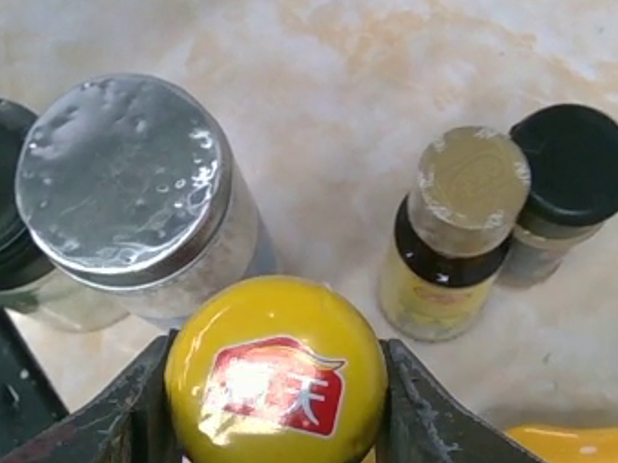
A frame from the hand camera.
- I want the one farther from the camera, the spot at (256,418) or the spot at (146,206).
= spot at (146,206)
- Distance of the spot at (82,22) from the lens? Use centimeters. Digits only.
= 39
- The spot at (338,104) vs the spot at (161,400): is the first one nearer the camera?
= No.
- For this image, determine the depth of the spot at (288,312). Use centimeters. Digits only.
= 12
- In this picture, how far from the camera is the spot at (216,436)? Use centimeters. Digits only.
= 11
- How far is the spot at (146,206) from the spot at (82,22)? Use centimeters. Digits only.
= 22
